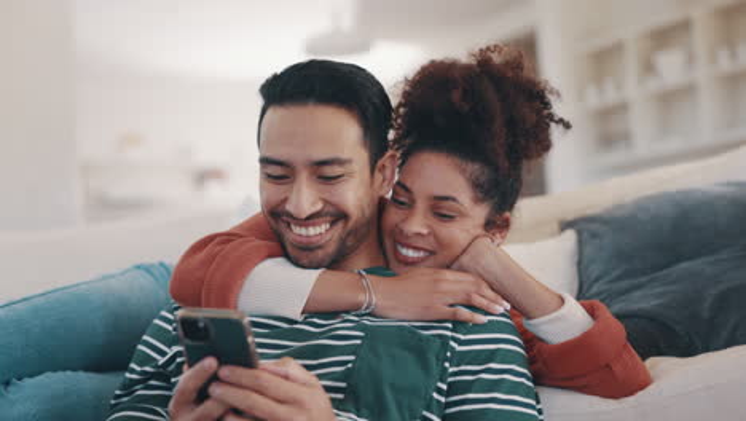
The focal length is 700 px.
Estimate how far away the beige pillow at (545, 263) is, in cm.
170.9
